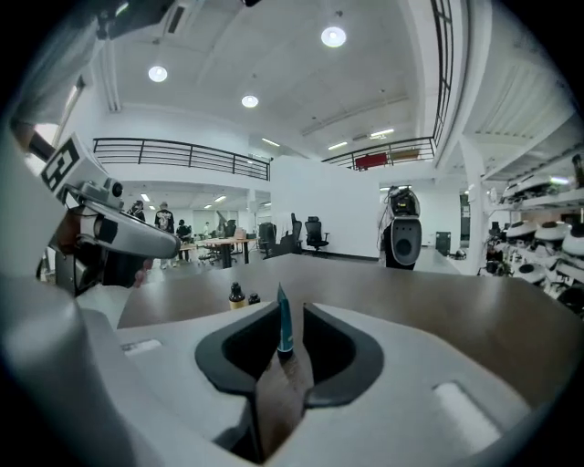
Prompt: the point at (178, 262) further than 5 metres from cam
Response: No

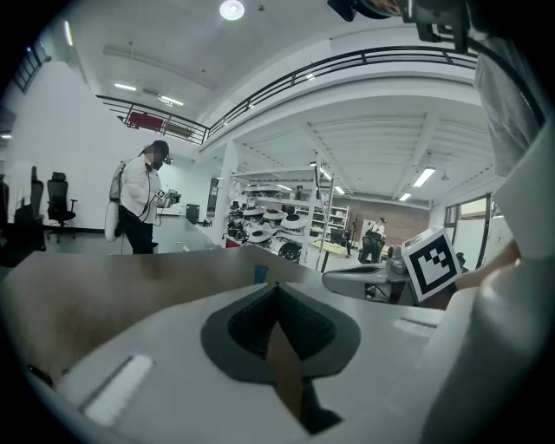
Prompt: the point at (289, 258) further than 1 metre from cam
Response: Yes

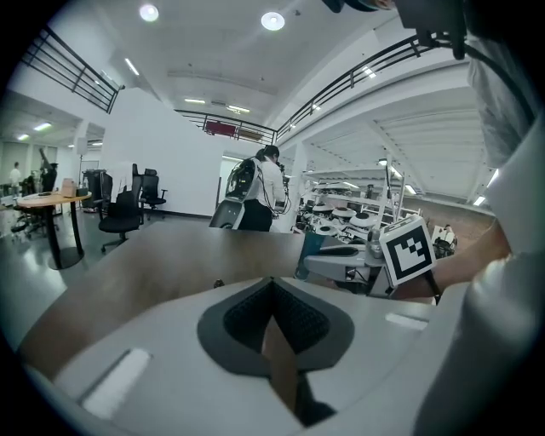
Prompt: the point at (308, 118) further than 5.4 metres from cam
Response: No

